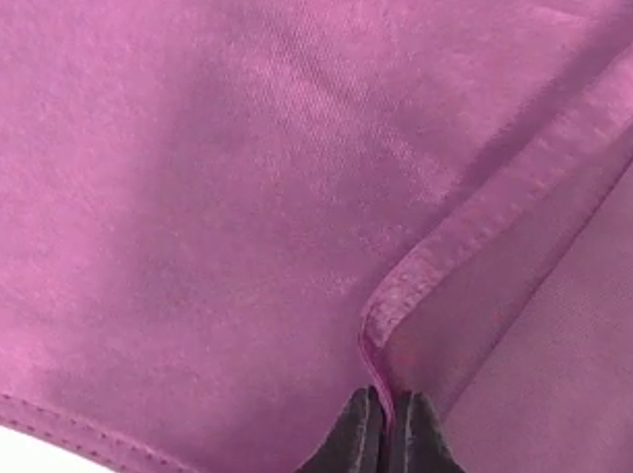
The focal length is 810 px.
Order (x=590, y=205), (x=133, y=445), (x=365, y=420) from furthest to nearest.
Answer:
(x=133, y=445) > (x=590, y=205) > (x=365, y=420)

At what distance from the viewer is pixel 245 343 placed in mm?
167

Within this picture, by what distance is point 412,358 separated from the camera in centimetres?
16.2

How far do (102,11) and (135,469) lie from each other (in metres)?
0.093

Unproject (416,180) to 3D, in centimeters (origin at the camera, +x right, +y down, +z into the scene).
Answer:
(1.9, -1.0, 15.4)

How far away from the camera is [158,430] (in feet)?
0.569

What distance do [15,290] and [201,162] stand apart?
4.8 cm

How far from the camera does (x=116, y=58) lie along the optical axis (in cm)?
15.6

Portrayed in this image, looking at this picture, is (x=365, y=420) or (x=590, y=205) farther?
(x=590, y=205)

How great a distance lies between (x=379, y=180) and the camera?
0.155 m

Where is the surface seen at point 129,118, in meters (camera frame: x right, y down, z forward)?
(-0.034, -0.022, 0.159)

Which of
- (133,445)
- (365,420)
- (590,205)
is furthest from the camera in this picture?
(133,445)

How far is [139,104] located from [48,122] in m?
0.018

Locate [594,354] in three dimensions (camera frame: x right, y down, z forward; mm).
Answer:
(57, 24, 159)

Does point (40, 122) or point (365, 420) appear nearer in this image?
point (365, 420)

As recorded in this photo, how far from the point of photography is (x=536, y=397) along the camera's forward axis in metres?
0.162

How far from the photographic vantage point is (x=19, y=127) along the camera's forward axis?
0.534 ft

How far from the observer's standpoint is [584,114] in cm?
14.5

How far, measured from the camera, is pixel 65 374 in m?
0.174

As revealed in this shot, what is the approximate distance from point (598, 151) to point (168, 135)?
0.264 ft

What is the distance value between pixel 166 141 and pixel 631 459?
0.115m

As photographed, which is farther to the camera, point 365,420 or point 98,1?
point 98,1

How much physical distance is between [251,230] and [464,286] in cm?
4.3
